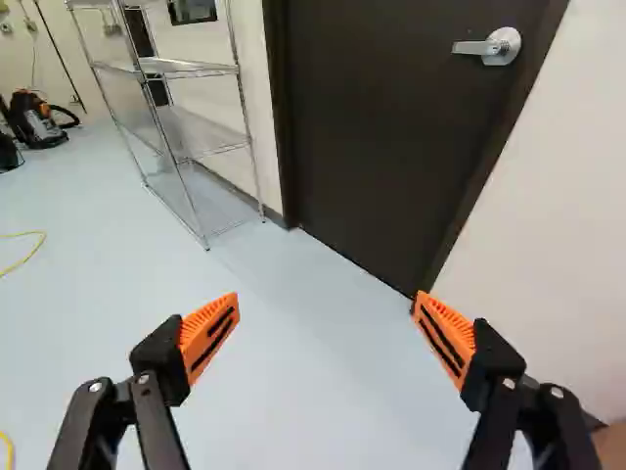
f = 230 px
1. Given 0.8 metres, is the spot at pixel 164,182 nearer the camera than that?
no
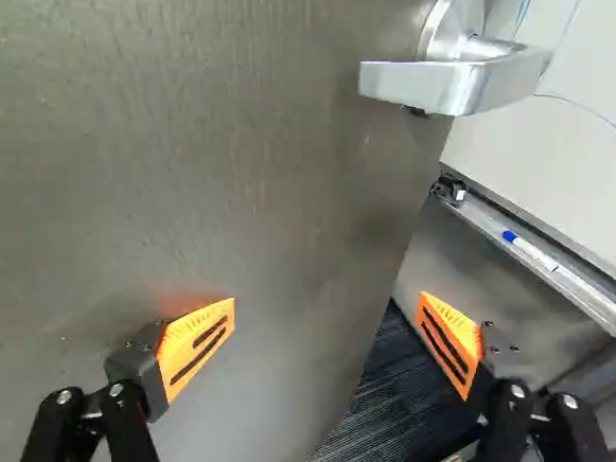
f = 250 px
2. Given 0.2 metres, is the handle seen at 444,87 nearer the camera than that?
yes
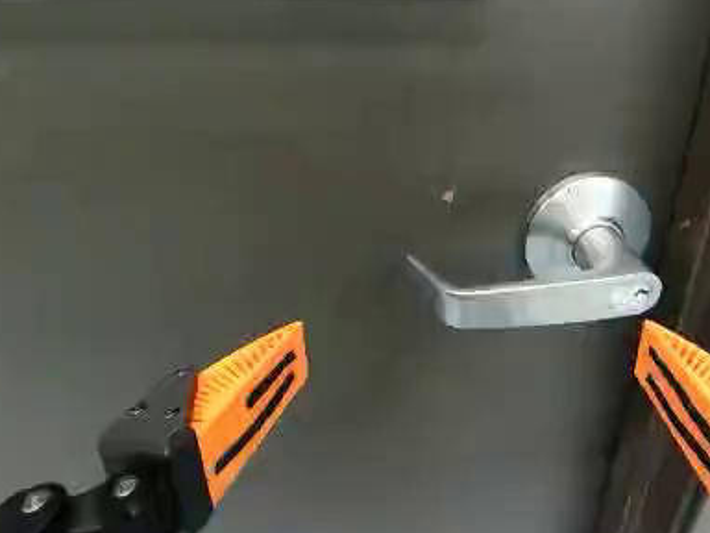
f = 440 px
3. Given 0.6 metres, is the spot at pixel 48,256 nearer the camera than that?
yes
